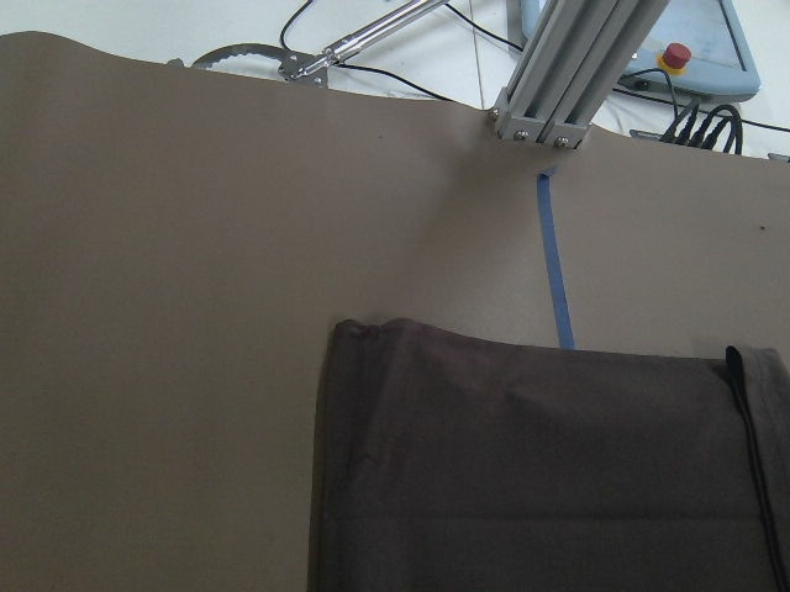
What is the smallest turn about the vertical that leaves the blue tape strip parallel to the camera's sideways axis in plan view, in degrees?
89

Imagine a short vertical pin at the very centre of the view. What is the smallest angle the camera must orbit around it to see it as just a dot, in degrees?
31

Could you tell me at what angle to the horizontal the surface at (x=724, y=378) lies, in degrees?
1

